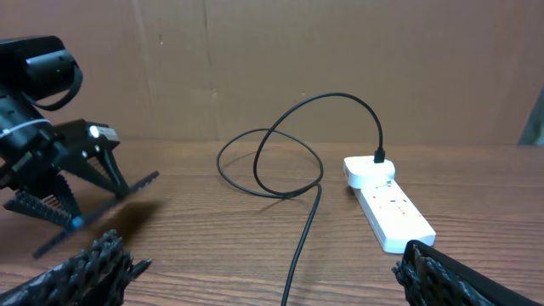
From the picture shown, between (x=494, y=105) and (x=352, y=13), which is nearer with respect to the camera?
(x=352, y=13)

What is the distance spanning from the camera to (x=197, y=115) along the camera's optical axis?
2.052 feet

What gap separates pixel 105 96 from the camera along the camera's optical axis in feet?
2.061

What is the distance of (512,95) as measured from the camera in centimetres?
54.1

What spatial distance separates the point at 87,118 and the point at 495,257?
805 mm

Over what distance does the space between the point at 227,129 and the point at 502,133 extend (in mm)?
593

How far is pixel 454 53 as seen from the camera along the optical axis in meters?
0.519

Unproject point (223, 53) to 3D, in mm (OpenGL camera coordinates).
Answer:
(-93, 200, -561)

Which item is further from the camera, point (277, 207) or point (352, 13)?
point (352, 13)

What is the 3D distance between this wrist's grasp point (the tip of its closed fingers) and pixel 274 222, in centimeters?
29.5

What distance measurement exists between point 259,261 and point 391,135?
1.408ft

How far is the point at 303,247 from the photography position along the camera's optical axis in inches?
13.33

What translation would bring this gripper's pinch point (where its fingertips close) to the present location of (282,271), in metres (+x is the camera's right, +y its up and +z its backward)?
(0.015, -0.099, -0.213)

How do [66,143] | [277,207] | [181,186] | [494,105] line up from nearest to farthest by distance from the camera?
[66,143], [277,207], [181,186], [494,105]

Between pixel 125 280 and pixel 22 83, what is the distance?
1.113 ft

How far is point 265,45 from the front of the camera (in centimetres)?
54.5

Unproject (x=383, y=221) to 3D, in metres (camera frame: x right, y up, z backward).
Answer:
(0.143, -0.087, -0.344)

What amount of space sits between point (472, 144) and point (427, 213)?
1.034 ft

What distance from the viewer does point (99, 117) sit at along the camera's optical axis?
0.653 metres

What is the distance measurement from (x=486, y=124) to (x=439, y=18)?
24.7 cm

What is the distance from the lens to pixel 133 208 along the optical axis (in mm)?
420

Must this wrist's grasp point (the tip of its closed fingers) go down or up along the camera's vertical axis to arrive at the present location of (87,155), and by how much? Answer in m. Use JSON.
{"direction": "up", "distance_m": 0.031}

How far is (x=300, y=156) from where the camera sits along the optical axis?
0.562 metres

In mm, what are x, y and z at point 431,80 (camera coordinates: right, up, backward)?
(322, 142, -544)

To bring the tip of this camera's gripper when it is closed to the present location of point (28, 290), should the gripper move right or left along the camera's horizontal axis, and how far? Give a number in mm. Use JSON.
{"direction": "left", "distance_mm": 52}

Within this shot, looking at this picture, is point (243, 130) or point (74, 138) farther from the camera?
point (243, 130)

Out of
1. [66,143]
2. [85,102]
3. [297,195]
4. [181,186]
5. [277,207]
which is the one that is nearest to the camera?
[66,143]
